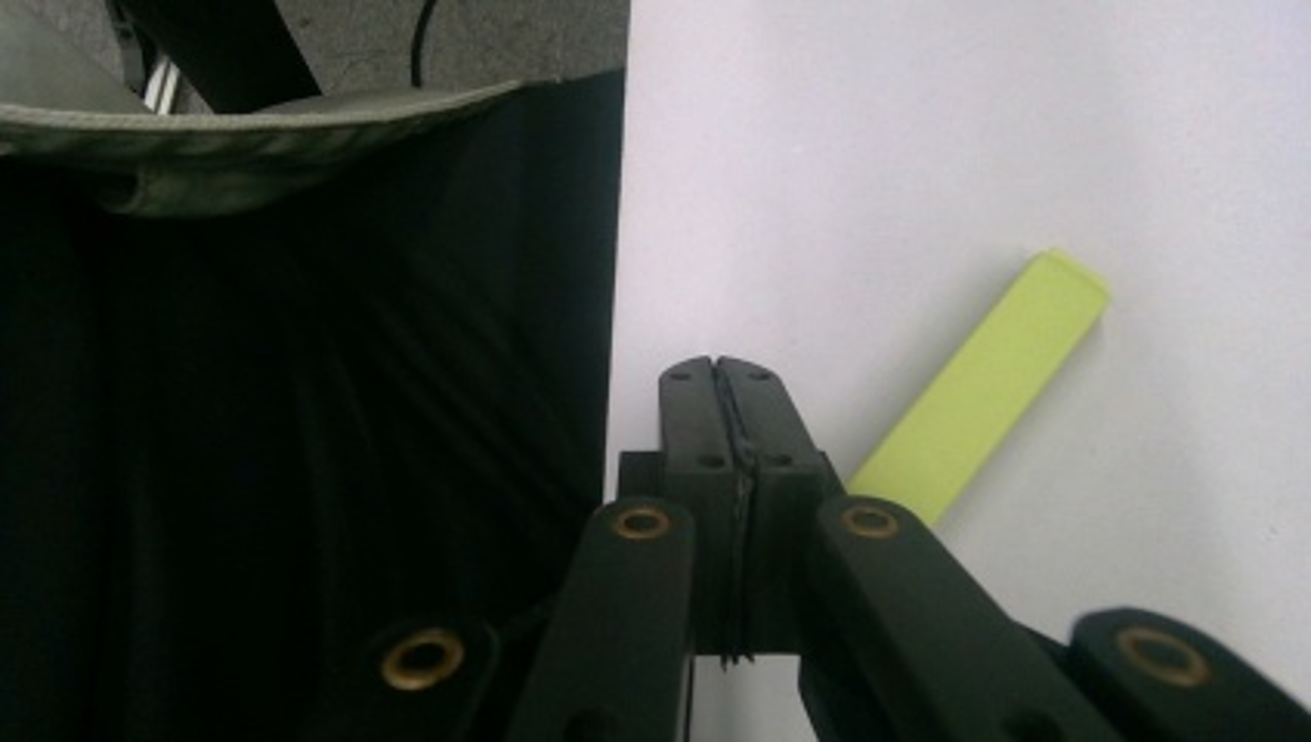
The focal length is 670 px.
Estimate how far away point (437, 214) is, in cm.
24.3
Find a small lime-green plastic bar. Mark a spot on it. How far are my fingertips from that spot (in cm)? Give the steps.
Where the fingertips would meet: pixel (707, 410), depth ≈ 11.2 cm
Small lime-green plastic bar: pixel (990, 384), depth ≈ 10.6 cm
Ahead = object depth − fingertip depth = 10.6 − 11.2 = -0.6 cm
Right of the fingertips ≈ 4.4 cm
Down from the fingertips ≈ -0.4 cm
Straight-line distance = √(ahead² + right² + down²) = √((-0.6)² + 4.4² + (-0.4)²) = 4.5 cm
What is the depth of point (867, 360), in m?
0.12
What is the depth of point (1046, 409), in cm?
11.0
